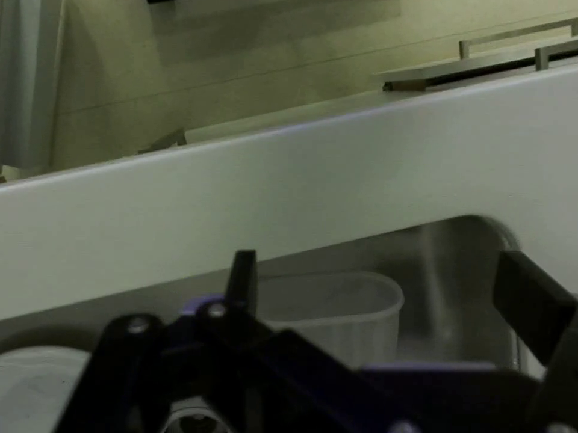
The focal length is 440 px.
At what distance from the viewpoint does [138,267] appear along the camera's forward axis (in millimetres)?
345

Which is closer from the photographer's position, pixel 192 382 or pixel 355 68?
pixel 192 382

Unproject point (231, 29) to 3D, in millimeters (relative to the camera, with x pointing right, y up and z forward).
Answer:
(-138, 449, 1061)

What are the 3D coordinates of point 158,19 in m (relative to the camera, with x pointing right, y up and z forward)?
(-0.306, 0.463, 1.042)

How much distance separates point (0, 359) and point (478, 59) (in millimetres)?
797

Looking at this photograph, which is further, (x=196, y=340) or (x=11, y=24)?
(x=11, y=24)

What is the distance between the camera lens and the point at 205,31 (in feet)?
3.469

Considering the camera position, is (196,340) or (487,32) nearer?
(196,340)

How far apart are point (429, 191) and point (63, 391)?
1.518ft

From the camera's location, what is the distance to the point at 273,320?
1.719 ft

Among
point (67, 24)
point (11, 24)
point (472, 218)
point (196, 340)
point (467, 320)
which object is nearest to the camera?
point (196, 340)

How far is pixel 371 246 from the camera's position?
507mm

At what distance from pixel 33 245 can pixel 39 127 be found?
794mm

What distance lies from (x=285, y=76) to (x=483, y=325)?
80.2 cm

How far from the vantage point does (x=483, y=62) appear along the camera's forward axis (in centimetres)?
72.5

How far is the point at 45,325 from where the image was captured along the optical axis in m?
0.494

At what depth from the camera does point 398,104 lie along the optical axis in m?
0.328

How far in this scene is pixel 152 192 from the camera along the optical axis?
0.330m

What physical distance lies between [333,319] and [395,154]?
0.728 ft

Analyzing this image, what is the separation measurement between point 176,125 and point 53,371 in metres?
0.733

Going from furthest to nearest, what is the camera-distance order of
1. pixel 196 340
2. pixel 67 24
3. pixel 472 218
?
pixel 67 24, pixel 472 218, pixel 196 340

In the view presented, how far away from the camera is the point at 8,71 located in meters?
0.912

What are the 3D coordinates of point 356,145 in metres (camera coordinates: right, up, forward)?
(0.051, 0.053, 0.333)
